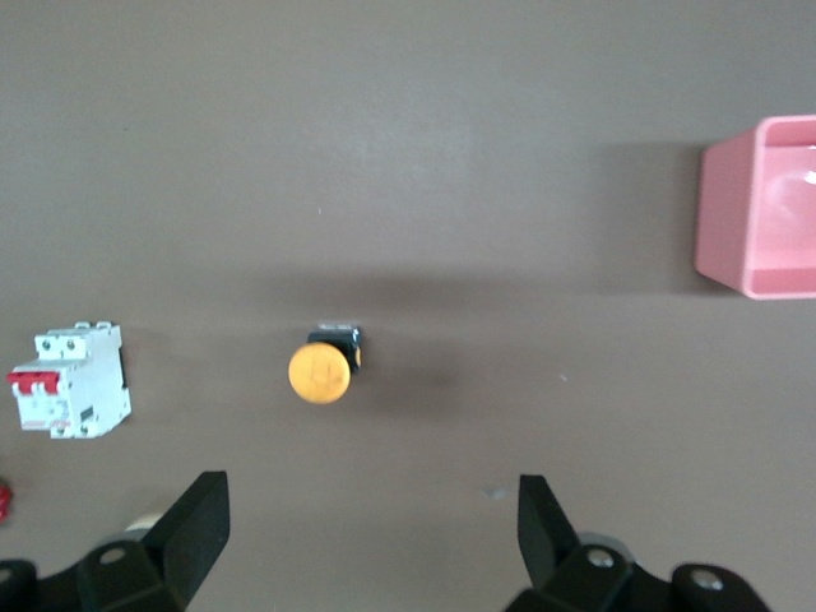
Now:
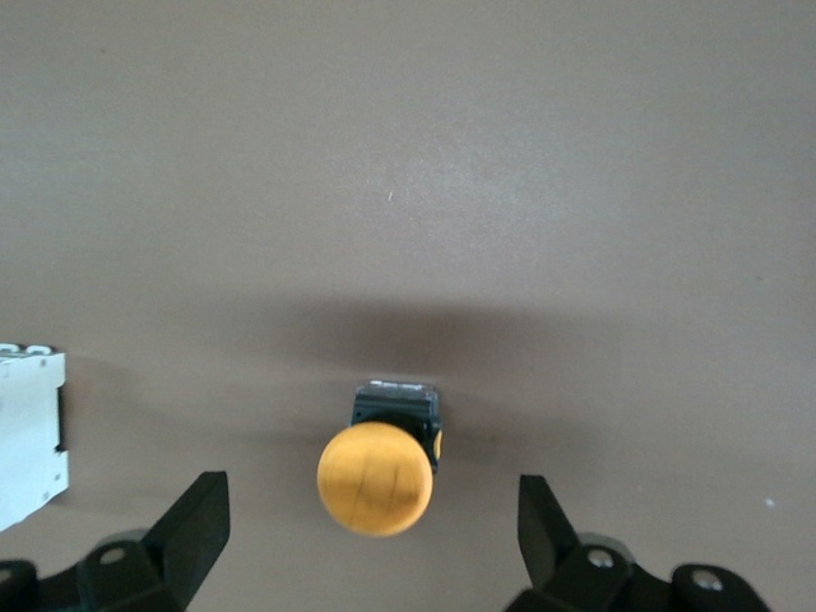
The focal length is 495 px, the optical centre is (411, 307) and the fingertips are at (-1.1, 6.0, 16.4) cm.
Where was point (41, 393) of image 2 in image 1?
[110, 352]
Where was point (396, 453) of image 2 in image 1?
[328, 357]
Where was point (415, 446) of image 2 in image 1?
[339, 354]
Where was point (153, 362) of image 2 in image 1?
[180, 326]
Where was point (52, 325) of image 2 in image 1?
[109, 306]
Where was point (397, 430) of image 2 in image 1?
[329, 346]
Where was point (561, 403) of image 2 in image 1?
[437, 330]
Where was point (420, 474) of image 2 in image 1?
[341, 368]
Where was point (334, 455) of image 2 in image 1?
[296, 361]
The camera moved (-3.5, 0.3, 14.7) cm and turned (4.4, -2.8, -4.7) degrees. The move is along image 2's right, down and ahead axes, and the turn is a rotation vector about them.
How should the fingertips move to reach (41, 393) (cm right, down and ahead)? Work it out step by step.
Same point in image 1: (110, 352)
Lens distortion: small
With the camera's turn undone = (110, 352) rotated by (-4.4, 2.8, 4.7) degrees = (136, 365)
Shift in x = 136 - 41 = 95 px
Pixels from centre = 136 - 411 = -275 px
Depth = (focal length * move right - pixels from centre * move ahead) / shift = (495 * (-3.5) - (-275) * 14.7) / 95 = (-1732.5 - (-4042.5)) / 95 = 2310 / 95 = 24.3 cm
Right of the camera ~ -18.4 cm
Down from the camera ~ 4.2 cm
From the fingertips = (right, down, depth) - fingertips = (-18.4, 4.2, 24.3) - (-1.1, 6.0, 16.4) = (-17.3, -1.8, 7.9) cm
Between the fingers? no
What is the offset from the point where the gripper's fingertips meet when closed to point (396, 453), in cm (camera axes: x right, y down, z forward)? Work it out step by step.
Same point in image 1: (328, 357)
Lens distortion: small
With the camera's turn undone = (328, 357) rotated by (-4.4, 2.8, 4.7) degrees = (347, 389)
Shift in y = 389 - 453 = -64 px
Pixels from centre = 389 - 307 = 82 px
Depth = (focal length * move down - pixels from centre * move ahead) / shift = (495 * 0.3 - 82 * 14.7) / (-64) = (148.5 - 1205.4) / (-64) = -1056.9 / (-64) = 16.5 cm
Right of the camera = (x - centre x) * depth / focal length = (396 - 411) * 16.5 / 495 = -0.5 cm
Down from the camera = (y - centre y) * depth / focal length = (453 - 307) * 16.5 / 495 = 4.9 cm
From the fingertips = (right, down, depth) - fingertips = (-0.5, 4.9, 16.5) - (-1.1, 6.0, 16.4) = (0.6, -1.1, 0.1) cm
Between the fingers? maybe
